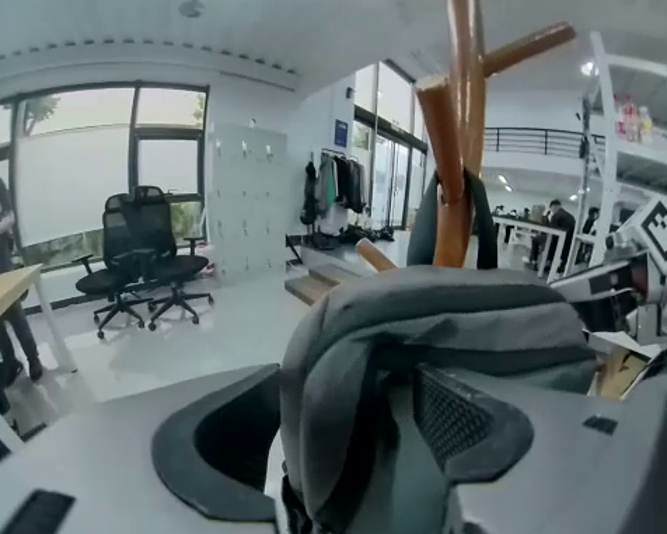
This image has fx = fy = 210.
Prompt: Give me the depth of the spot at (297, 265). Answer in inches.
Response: The spot at (297, 265) sits about 121.3 inches away.

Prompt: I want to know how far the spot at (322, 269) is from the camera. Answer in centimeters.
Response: Approximately 246.3 centimeters.

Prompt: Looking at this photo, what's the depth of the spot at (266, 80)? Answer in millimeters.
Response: It's about 2181 millimeters away.

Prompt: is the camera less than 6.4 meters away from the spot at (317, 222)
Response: Yes.

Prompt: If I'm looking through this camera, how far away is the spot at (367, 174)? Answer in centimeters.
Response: I'd say 419.8 centimeters.

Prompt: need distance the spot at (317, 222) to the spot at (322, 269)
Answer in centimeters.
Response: Straight line: 99.6 centimeters.

